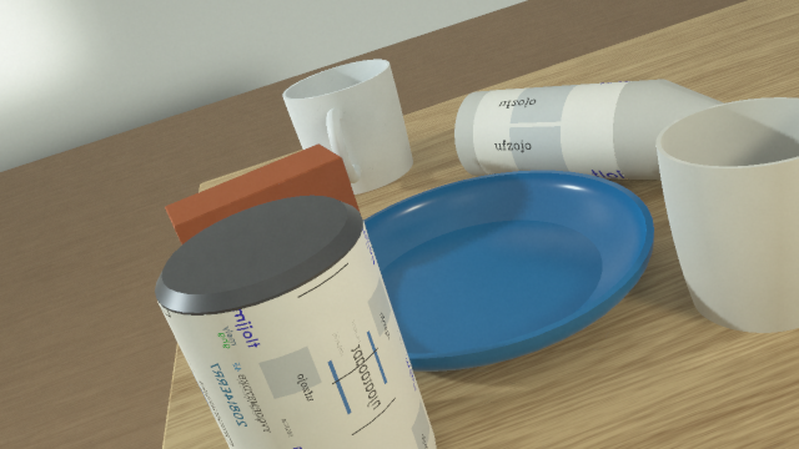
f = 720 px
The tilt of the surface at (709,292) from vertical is 9°.
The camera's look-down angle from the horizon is 24°.
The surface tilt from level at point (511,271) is 0°.
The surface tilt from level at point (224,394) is 90°.
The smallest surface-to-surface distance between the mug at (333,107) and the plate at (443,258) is 2.7 inches.
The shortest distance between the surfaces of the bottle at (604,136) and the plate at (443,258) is 0.6 inches.
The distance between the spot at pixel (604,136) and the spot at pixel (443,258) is 4.7 inches.
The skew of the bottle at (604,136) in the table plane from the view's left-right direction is 36°.
